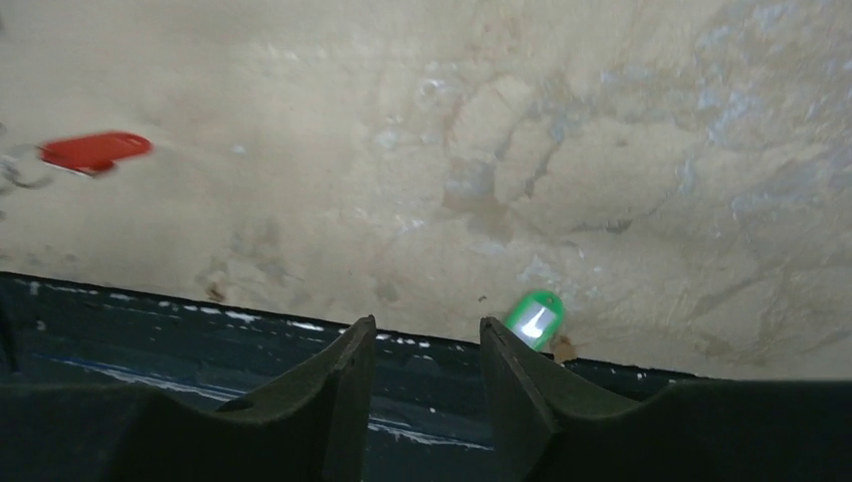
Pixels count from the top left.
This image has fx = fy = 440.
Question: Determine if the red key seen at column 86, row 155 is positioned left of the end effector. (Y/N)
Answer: Y.

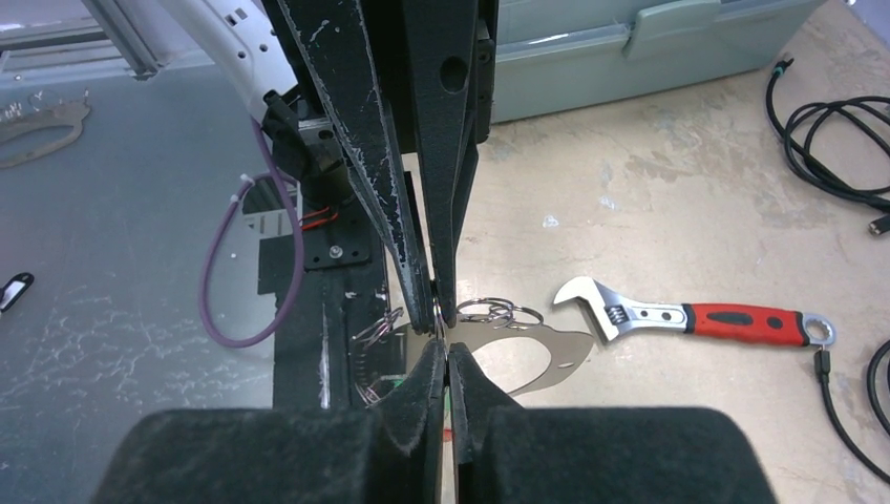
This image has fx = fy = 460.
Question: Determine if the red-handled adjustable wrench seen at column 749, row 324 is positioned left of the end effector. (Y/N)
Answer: N.

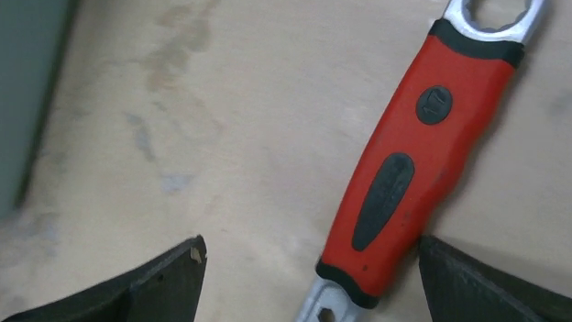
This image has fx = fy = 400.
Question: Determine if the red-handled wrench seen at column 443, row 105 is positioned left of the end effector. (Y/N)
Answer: N.

